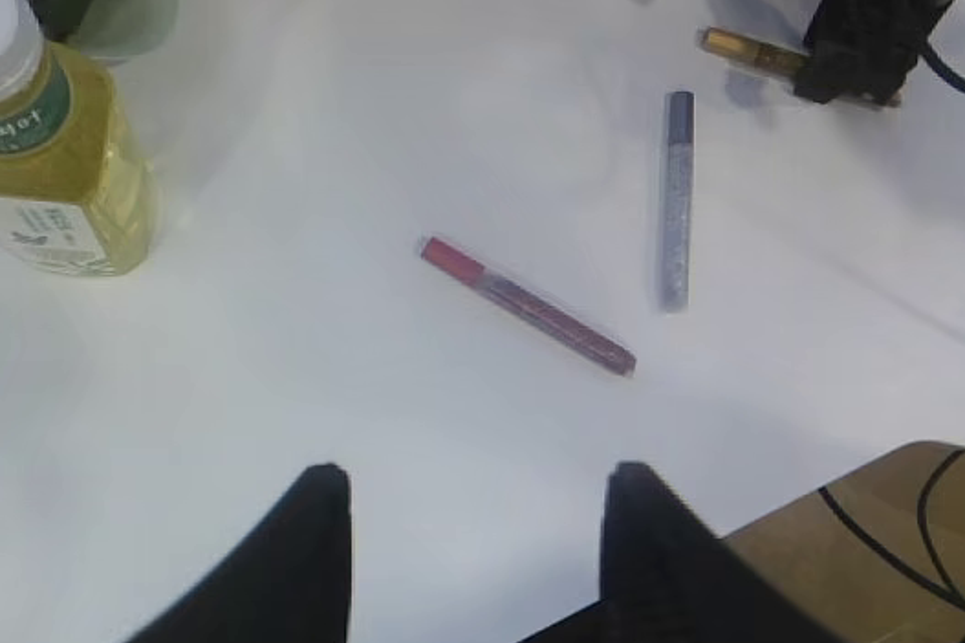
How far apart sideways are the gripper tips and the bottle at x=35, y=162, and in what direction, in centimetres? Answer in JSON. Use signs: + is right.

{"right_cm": -15.0}

